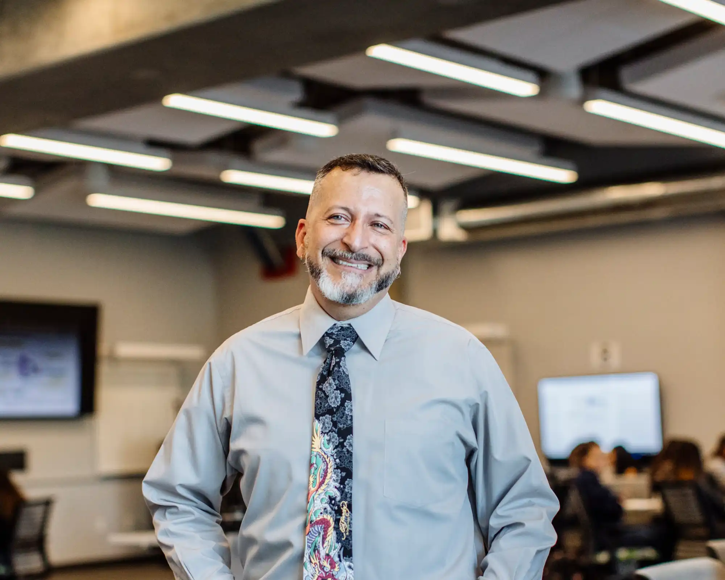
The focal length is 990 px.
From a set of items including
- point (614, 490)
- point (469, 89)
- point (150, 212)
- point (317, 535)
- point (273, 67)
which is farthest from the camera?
point (150, 212)

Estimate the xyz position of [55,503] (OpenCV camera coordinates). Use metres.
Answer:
(-3.41, 2.37, 11.01)

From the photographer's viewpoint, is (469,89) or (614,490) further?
(614,490)

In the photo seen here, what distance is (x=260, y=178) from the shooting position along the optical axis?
882 cm

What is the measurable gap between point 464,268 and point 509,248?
0.63 m

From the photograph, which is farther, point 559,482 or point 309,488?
point 559,482

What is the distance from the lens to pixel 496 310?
10.8 meters

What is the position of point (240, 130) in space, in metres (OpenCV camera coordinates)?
(-1.11, -1.45, 9.01)

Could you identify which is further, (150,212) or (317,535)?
(150,212)

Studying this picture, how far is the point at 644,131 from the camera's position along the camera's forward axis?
7809 mm

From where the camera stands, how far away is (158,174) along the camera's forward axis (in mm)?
10195

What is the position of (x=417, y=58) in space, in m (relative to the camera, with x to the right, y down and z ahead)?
(0.32, -1.33, 5.69)

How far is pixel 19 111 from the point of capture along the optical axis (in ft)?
18.4

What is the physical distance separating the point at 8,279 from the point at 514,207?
5.69 m

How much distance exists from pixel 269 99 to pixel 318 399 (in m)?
5.14

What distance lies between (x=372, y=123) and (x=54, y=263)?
5699 mm

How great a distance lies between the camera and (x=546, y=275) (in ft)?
34.2

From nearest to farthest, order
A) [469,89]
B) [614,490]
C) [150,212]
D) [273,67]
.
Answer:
1. [273,67]
2. [469,89]
3. [614,490]
4. [150,212]

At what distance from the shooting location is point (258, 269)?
12.6 m

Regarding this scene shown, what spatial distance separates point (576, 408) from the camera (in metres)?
9.90

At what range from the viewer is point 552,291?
1034 centimetres

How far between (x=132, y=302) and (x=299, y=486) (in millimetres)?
10648

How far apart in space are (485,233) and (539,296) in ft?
2.99
